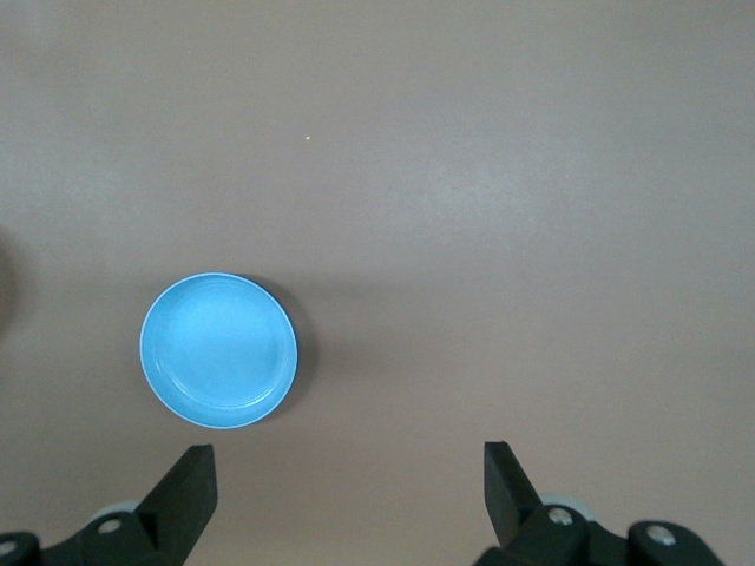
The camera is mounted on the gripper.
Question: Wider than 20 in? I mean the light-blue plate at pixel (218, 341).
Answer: no

